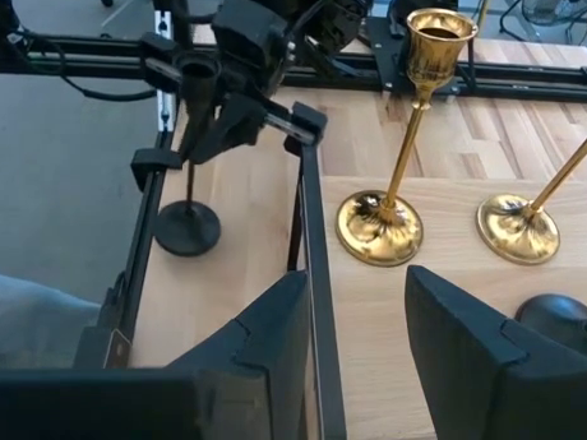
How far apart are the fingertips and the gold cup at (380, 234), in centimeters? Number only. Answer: 19.4
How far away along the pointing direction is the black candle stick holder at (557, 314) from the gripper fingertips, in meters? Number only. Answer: 0.133
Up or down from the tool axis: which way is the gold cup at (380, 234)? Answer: down
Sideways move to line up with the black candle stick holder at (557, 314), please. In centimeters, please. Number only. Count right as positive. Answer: 14.3
